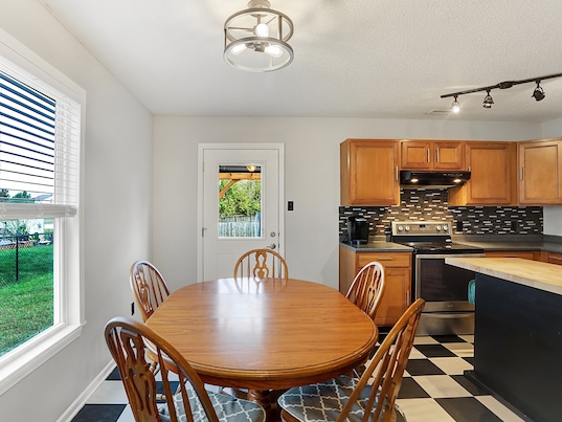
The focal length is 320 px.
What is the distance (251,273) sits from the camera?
11.7 ft

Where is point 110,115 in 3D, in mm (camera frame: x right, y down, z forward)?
(-1362, -759, 2465)

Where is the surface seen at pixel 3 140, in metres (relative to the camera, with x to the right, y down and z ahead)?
(-1.29, -0.33, 1.41)

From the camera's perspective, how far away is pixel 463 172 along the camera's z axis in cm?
361

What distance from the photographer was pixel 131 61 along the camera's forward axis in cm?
229

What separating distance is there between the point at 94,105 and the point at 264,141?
6.21ft

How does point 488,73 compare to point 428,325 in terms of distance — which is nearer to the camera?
point 488,73

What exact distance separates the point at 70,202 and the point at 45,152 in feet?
1.15

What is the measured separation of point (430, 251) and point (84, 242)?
10.1 ft

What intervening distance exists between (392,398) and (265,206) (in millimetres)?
2695

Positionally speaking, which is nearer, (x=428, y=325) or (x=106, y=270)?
(x=106, y=270)

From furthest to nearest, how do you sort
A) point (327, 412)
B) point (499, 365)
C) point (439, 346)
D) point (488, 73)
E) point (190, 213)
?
point (190, 213)
point (439, 346)
point (488, 73)
point (499, 365)
point (327, 412)

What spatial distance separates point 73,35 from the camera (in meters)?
1.92

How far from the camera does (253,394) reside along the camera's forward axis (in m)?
1.56

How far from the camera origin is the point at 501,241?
12.9 feet

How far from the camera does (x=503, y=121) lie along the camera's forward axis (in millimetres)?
4032

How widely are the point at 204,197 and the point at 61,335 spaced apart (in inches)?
82.5

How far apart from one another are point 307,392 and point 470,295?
6.41 feet

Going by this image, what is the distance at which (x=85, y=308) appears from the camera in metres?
2.05

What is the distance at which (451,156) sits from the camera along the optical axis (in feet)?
12.0

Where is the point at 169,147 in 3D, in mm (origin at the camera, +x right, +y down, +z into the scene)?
(-1309, -743, 3640)

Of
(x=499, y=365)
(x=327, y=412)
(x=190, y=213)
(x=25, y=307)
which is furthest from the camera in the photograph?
(x=190, y=213)

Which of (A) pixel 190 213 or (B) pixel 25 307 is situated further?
(A) pixel 190 213
